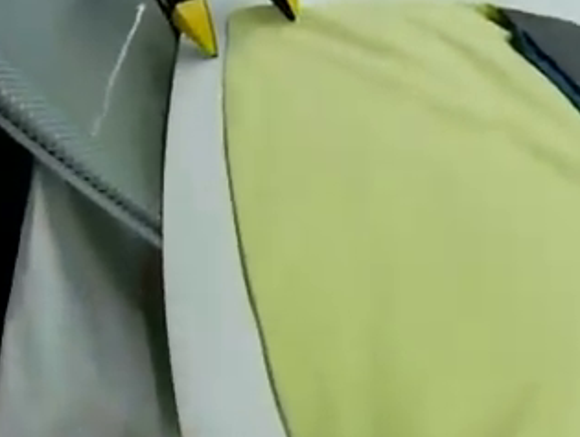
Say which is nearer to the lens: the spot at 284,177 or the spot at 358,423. the spot at 358,423
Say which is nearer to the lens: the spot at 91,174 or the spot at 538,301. the spot at 538,301
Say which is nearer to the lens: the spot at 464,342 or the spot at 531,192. the spot at 464,342
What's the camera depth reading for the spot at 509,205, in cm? 16.7 cm
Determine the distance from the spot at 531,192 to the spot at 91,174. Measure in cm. 20.9 cm
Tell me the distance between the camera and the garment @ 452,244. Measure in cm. 15.6 cm
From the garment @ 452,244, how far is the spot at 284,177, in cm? 8.2 cm
